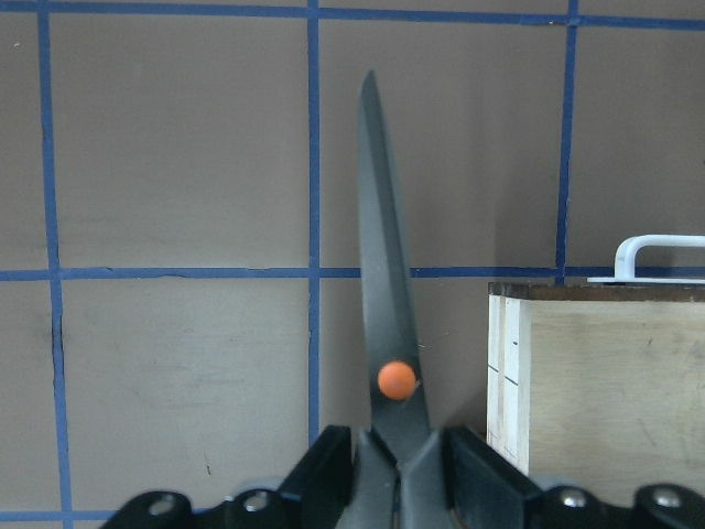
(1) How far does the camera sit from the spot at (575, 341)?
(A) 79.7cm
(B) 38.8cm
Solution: B
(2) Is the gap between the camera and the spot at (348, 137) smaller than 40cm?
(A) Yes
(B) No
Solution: B
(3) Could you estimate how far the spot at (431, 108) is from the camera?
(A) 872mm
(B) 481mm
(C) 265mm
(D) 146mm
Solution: B
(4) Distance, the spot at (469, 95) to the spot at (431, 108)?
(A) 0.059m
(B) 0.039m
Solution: B
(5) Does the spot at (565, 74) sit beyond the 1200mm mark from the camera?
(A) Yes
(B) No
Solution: B
